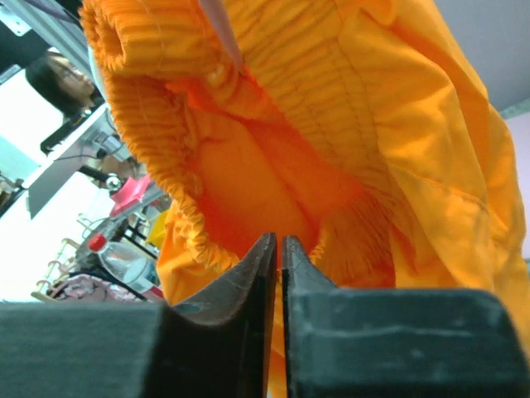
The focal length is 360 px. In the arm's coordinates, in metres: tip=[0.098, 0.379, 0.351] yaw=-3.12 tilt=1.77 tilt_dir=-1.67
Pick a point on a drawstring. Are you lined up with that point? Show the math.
Drawstring: pixel (221, 21)
Spot straight below the gripper: below the picture
Offset right in the picture ≈ 0.022 m
Offset up in the picture ≈ 0.033 m
Picture right, in the arm's axes = (cos(yaw), sin(yaw)) = (cos(-3.12), sin(-3.12)) = (-1.000, -0.022)
Picture up, in the arm's axes = (-sin(yaw), cos(yaw)) = (0.022, -1.000)
Move = offset right × picture right + offset up × picture up = 0.022 × (-1.000, -0.022) + 0.033 × (0.022, -1.000) = (-0.021, -0.033) m
Goal = tip + move = (0.098, 0.379) + (-0.021, -0.033) = (0.077, 0.346) m
Distance to move = √((-0.021)² + (-0.033)²) = 0.039 m
Lined up (within 0.02 m)? 0.039 ≥ 0.02, so no
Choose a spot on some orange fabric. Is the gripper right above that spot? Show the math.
Orange fabric: pixel (340, 148)
Spot straight below the gripper: below the picture
Offset right in the picture ≈ 0.037 m
Offset up in the picture ≈ 0.025 m
Picture right, in the arm's axes = (cos(yaw), sin(yaw)) = (cos(-3.12), sin(-3.12)) = (-1.000, -0.022)
Picture up, in the arm's axes = (-sin(yaw), cos(yaw)) = (0.022, -1.000)
Move = offset right × picture right + offset up × picture up = 0.037 × (-1.000, -0.022) + 0.025 × (0.022, -1.000) = (-0.036, -0.026) m
Goal = tip + move = (0.098, 0.379) + (-0.036, -0.026) = (0.062, 0.353) m
Distance to move = √((-0.036)² + (-0.026)²) = 0.044 m
Lined up (within 0.02 m)? 0.044 ≥ 0.02, so no
